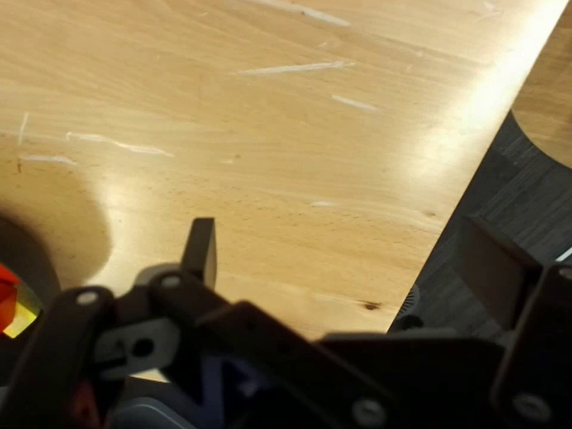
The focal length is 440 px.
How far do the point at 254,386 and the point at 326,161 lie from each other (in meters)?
0.263

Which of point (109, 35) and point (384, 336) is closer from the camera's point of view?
point (384, 336)

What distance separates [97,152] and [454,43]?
26.4 centimetres

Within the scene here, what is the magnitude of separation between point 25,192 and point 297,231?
0.734 feet

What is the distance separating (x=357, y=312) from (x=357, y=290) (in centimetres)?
2.8

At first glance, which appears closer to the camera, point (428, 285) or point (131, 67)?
point (131, 67)

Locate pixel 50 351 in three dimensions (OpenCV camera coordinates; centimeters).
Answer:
(-4.7, 2.7, 8.6)

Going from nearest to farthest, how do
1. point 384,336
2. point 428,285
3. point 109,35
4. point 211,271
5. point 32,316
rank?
point 384,336 < point 211,271 < point 109,35 < point 32,316 < point 428,285

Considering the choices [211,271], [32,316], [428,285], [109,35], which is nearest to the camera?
[211,271]

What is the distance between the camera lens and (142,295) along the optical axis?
4.40 inches

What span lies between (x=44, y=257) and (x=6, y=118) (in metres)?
0.114

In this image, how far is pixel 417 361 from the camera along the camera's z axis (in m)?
0.088

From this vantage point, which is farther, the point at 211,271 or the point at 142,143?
the point at 142,143

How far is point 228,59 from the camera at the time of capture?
11.67 inches

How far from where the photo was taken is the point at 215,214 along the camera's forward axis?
0.355 meters

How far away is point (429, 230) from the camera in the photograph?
365 mm

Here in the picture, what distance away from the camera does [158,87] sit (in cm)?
30.5

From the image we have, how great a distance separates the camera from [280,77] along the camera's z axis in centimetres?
30.2

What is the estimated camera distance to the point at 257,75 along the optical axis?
30.2cm

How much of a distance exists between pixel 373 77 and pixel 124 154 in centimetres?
19.1

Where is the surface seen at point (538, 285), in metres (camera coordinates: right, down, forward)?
(0.062, 0.018, 0.111)

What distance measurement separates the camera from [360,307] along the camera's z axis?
0.406 metres

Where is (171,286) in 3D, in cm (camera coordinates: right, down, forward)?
(-2.9, 1.8, 10.9)
